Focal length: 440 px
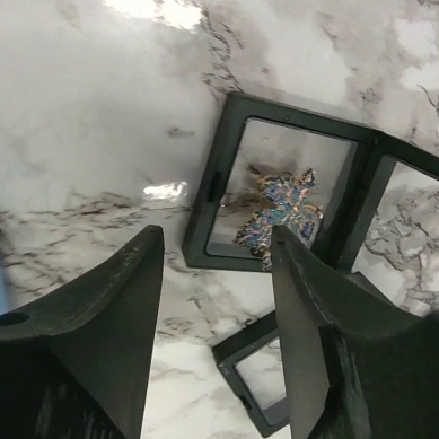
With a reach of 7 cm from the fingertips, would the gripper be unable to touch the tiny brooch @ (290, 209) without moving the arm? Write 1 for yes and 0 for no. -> 0
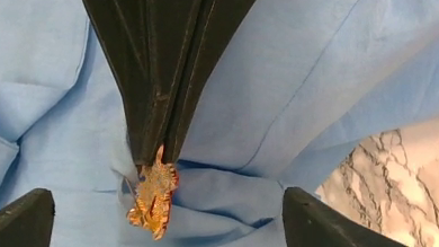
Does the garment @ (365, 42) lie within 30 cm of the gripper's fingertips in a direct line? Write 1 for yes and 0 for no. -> 1
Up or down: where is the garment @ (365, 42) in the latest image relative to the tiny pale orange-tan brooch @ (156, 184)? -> Up
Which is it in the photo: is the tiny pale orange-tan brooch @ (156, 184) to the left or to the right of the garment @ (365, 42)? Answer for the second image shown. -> Left
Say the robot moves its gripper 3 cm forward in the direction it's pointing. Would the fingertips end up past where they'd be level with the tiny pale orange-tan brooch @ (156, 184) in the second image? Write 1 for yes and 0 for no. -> 1
